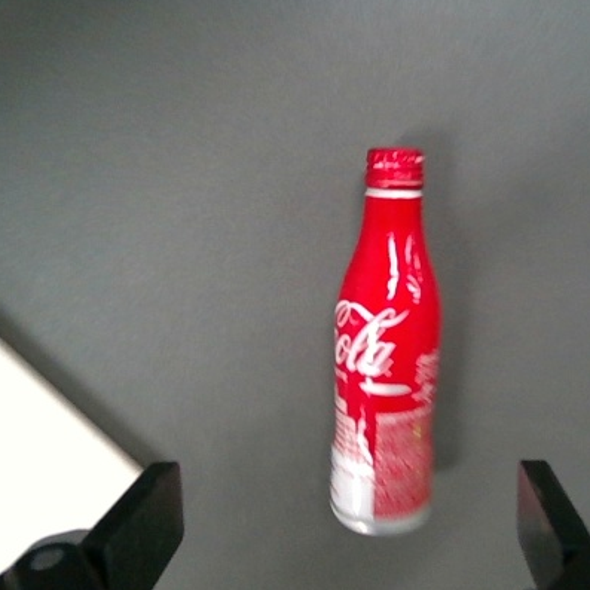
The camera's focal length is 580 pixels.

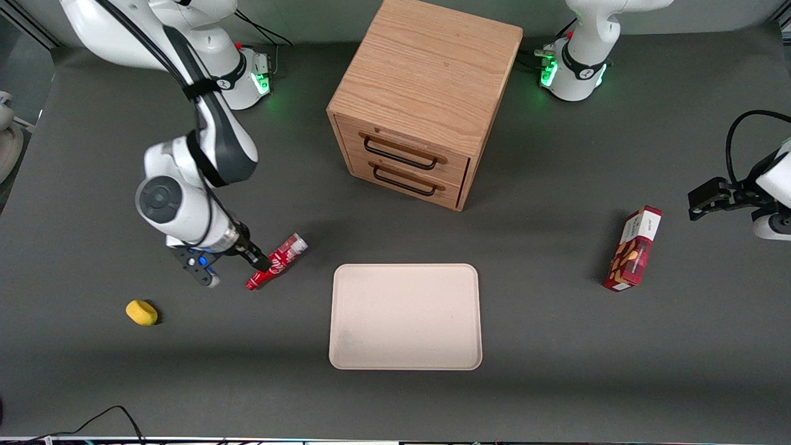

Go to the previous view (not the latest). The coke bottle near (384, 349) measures five centimetres across.
